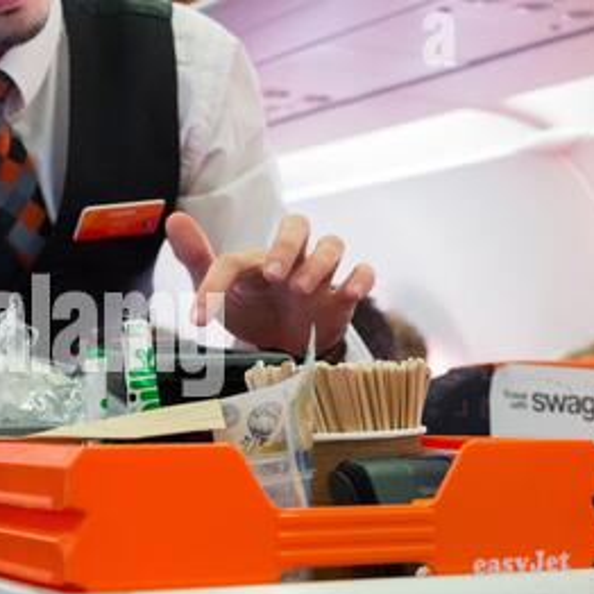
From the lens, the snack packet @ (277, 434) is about 1.12 meters away.
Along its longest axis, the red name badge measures 0.08 meters.
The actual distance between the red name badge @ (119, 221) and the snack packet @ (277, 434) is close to 0.75 meters.
